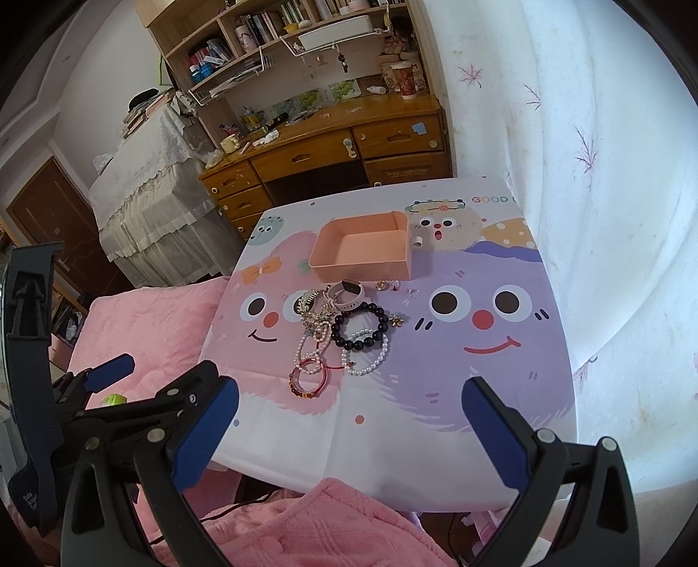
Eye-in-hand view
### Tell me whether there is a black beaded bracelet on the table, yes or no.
Yes, a black beaded bracelet is lying on the table.

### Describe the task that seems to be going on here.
The gripper seems to be about to sort the pile of bracelets and other jewelry, likely into the open box.

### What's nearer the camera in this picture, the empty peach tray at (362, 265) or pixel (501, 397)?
pixel (501, 397)

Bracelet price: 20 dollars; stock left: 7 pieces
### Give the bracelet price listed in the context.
20 dollars

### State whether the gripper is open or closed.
Wide open

